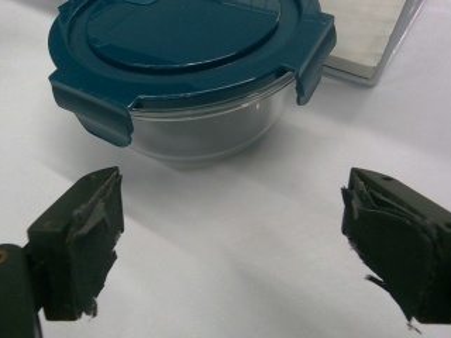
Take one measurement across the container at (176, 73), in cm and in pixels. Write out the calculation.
Physical size ~ 12.8 cm
Edges: (51, 80), (319, 80)
Apparent size = 319 - 51 = 268 px
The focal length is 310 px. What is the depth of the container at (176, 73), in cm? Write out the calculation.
Distance = focal length * physical size / apparent size = 310 * 12.8 / 268 = 14.8 cm
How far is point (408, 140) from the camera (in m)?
0.190
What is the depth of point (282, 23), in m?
0.158
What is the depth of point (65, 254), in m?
0.064
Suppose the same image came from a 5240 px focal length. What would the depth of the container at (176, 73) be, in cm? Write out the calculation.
Distance = focal length * physical size / apparent size = 5240 * 12.8 / 268 = 250.3 cm
